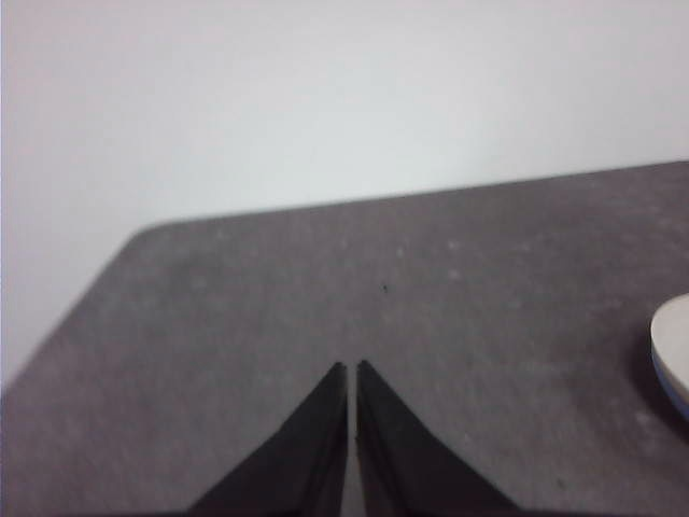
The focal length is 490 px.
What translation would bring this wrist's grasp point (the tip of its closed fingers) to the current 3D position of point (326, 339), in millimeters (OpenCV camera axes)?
(-24, 43, 314)

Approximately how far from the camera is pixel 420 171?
732 millimetres

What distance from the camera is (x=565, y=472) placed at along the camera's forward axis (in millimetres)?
297

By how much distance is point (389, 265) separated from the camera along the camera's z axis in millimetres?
551

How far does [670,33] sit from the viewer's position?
0.678 meters

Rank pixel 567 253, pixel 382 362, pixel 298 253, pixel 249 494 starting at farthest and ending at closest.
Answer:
1. pixel 298 253
2. pixel 567 253
3. pixel 382 362
4. pixel 249 494

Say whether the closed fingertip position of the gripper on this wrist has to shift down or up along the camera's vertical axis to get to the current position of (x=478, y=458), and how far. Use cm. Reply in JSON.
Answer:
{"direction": "down", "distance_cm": 9.7}

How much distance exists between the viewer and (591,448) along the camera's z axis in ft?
1.021

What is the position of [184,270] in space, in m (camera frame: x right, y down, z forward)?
(-0.201, 0.014, 0.586)

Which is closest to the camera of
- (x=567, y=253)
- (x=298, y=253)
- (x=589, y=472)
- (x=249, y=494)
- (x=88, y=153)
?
(x=249, y=494)

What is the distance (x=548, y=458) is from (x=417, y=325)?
16.4 cm

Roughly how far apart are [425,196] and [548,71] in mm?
239

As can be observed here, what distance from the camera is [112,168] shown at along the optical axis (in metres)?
0.687

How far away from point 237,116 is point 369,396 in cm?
63.5

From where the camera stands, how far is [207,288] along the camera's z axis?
54.1 centimetres

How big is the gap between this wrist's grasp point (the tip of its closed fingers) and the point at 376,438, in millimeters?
37

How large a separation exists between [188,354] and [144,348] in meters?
0.048

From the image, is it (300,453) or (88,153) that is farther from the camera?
(88,153)

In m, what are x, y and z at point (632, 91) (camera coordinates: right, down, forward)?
(0.404, -0.243, 0.710)

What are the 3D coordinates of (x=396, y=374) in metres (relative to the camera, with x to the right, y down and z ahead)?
(0.035, 0.092, 0.389)

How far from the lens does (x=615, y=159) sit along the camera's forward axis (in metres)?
0.755

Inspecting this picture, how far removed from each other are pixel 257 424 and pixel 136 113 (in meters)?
0.493

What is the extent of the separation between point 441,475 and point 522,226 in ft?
1.896

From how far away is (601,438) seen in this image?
31.8 centimetres

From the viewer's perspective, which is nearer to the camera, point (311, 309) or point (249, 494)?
point (249, 494)

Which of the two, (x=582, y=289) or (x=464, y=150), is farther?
(x=464, y=150)

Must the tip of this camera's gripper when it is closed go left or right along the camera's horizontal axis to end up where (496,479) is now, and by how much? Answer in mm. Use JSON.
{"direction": "right", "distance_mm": 86}
